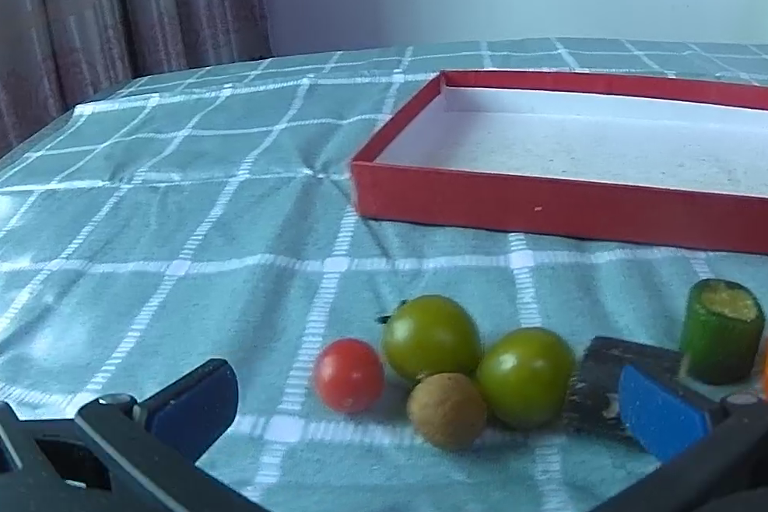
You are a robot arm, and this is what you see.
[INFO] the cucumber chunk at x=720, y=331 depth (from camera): 188 millimeters
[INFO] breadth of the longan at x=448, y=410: 24 millimeters
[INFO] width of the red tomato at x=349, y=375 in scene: 26 millimeters
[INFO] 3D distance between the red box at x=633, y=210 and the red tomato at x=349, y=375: 158 millimeters
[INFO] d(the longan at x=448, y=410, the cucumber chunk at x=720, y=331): 102 millimeters
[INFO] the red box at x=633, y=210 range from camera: 269 millimeters
